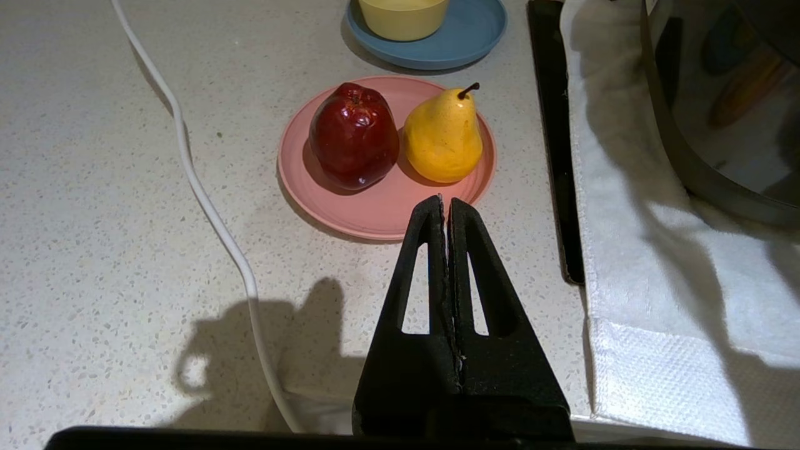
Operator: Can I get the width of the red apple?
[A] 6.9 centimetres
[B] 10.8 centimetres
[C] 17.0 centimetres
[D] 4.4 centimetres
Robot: [A]
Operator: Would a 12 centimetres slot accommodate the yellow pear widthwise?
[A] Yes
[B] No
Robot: [A]
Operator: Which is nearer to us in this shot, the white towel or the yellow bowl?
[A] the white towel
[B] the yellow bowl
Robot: [A]
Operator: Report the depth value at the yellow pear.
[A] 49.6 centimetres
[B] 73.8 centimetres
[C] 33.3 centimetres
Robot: [C]
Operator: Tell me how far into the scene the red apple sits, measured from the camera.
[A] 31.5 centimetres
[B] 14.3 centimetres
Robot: [A]
